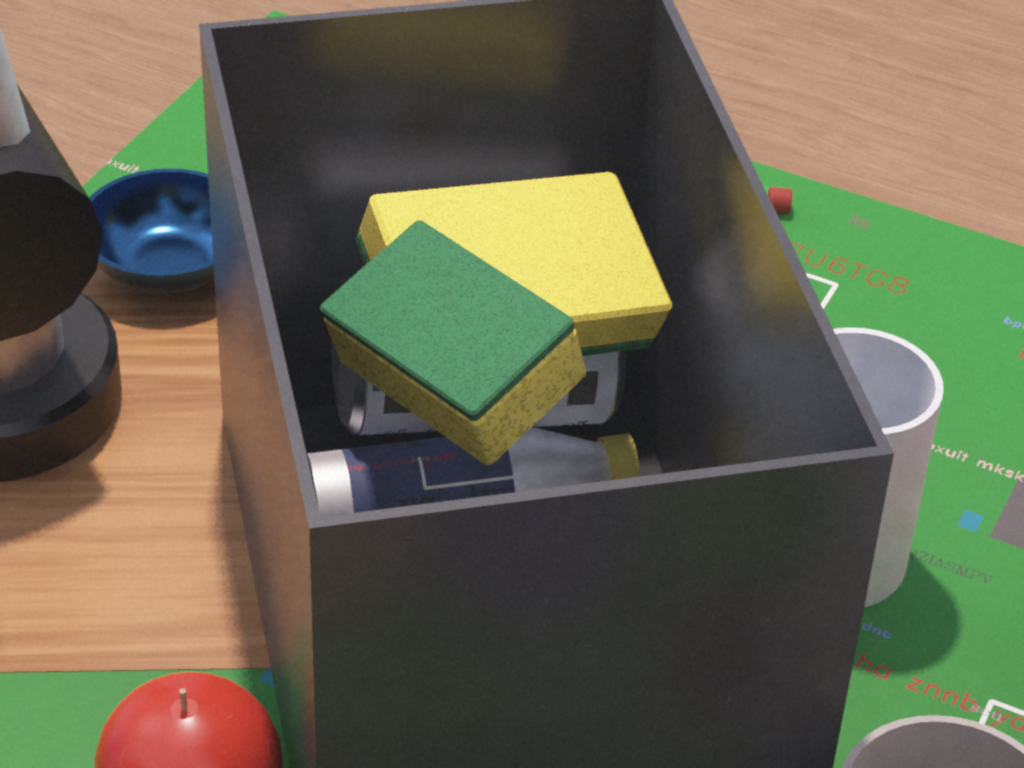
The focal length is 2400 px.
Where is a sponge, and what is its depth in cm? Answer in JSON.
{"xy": [454, 341], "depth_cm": 89.5}
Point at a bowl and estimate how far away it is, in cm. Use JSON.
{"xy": [156, 230], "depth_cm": 123.6}
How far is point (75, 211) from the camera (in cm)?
103.0
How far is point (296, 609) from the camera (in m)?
0.860
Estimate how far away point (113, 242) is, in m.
1.222
